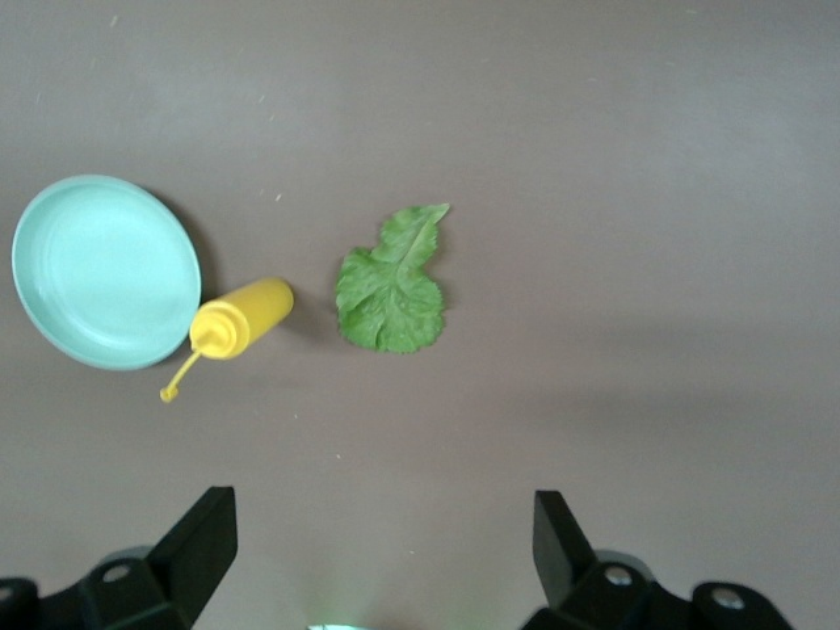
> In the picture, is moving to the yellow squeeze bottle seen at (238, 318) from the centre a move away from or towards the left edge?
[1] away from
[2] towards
2
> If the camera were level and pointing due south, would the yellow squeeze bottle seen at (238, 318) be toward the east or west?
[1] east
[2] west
1
